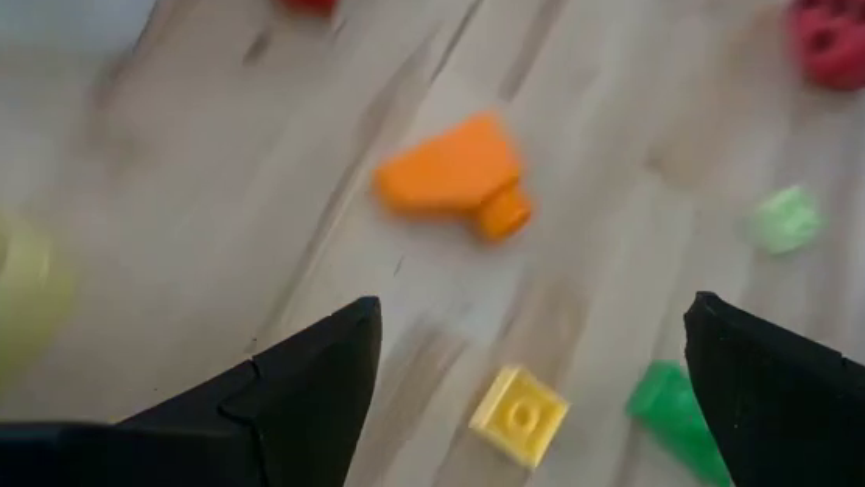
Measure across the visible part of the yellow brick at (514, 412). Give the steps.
Real span ≈ 3.6 cm
Edge pixels: (486, 394), (553, 436)
Apparent span = √((553 − 486)² + (436 − 394)²) = 79 px
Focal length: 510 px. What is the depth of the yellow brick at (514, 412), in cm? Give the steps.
Depth = focal length × real span ÷ apparent span = 510 × 3.6 ÷ 79 = 23.2 cm
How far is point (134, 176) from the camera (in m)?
0.222
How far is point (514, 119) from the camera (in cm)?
28.5
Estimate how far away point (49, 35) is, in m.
0.224
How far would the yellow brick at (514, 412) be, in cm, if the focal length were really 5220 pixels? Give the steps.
Depth = focal length × real span ÷ apparent span = 5220 × 3.6 ÷ 79 = 237.9 cm
